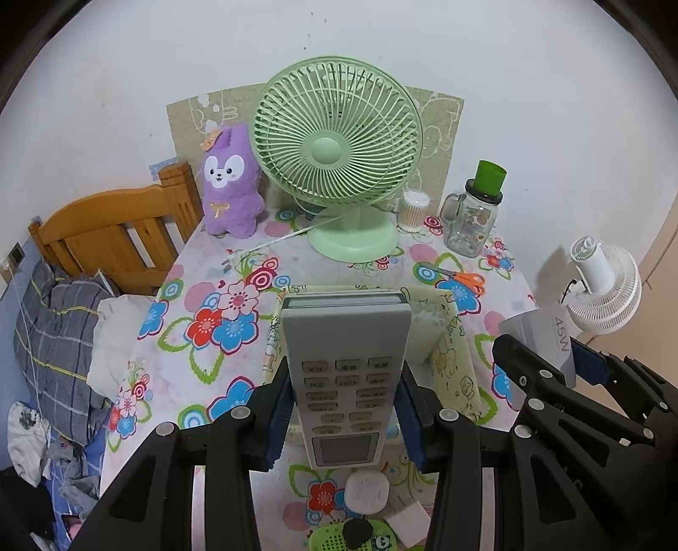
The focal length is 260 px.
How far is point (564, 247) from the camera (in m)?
0.602
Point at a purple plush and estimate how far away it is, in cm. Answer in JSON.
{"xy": [232, 199], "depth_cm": 42.9}
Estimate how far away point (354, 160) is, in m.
0.268
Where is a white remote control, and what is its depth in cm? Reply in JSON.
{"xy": [347, 339], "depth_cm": 8.8}
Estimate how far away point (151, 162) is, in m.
0.434
